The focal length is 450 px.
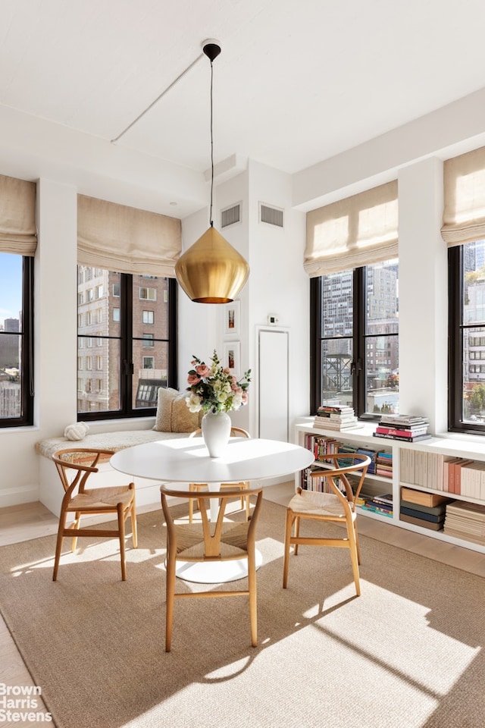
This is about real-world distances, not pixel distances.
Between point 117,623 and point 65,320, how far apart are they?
288 centimetres

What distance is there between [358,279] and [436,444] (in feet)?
6.35

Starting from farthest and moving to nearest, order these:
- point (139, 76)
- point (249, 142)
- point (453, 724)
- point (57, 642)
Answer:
point (249, 142) → point (139, 76) → point (57, 642) → point (453, 724)

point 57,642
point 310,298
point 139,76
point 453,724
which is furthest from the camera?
point 310,298

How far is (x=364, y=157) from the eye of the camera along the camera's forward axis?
13.9 ft

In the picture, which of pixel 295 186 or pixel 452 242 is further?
pixel 295 186

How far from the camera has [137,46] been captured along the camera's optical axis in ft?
9.68

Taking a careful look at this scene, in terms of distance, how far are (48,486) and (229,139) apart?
11.7 ft

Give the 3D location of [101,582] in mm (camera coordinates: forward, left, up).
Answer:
(2705, 844, -1300)

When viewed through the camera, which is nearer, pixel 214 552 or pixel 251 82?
pixel 214 552

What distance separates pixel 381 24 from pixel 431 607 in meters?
3.38

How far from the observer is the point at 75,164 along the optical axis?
403 centimetres

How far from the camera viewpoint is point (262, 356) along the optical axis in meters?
4.68

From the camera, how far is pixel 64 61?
10.2 ft

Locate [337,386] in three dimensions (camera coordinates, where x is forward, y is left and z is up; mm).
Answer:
(4918, -1032, -243)

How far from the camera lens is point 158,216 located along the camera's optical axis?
17.1ft

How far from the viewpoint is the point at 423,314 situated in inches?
150

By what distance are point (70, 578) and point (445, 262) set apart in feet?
12.1

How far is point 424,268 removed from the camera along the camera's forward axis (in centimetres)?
381

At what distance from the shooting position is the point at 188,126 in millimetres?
3973

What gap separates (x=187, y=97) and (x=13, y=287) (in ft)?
7.76

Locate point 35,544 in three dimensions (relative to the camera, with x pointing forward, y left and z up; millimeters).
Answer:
(3250, 1481, -1296)

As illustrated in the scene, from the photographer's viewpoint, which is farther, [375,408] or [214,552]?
[375,408]
